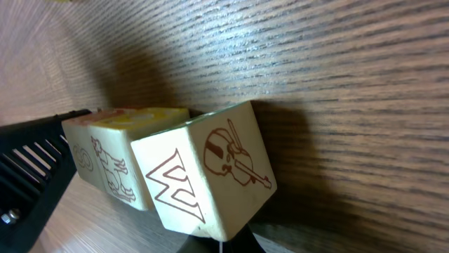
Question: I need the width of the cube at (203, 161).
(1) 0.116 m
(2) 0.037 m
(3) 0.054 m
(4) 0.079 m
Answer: (2) 0.037 m

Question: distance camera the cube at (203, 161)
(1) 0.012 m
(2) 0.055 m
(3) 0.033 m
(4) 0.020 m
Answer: (2) 0.055 m

